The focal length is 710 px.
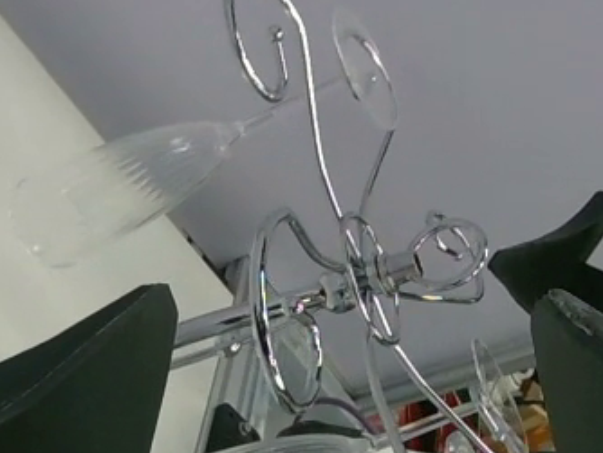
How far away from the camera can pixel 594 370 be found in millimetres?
107

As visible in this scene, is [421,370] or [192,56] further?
[421,370]

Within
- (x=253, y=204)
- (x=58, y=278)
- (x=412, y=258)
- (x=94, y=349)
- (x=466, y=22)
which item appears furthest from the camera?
(x=253, y=204)

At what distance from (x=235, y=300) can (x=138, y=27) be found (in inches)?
12.64

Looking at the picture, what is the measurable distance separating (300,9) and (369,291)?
45.2 cm

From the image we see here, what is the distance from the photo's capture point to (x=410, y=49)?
0.68m

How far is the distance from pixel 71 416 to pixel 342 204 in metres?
0.71

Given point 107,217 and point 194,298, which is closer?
point 107,217

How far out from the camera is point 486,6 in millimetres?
645

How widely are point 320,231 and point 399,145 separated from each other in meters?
0.15

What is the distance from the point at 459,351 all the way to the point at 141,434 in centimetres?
87.4

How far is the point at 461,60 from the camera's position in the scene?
68.2 cm

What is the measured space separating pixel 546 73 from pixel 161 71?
387 millimetres

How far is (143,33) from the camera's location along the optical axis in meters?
0.70

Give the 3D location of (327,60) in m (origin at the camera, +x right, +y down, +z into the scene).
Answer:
(0.027, -0.165, 0.698)

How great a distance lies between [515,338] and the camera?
0.93 meters

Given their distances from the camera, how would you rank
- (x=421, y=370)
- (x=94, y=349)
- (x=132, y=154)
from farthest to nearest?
(x=421, y=370)
(x=132, y=154)
(x=94, y=349)

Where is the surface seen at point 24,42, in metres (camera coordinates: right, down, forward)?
(-0.263, -0.175, 0.682)

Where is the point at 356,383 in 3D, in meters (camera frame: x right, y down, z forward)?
(0.079, 0.222, 0.999)

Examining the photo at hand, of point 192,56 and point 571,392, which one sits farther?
point 192,56

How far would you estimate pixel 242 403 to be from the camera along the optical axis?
0.75 meters

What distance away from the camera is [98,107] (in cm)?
75.9

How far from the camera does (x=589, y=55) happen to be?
0.66 m
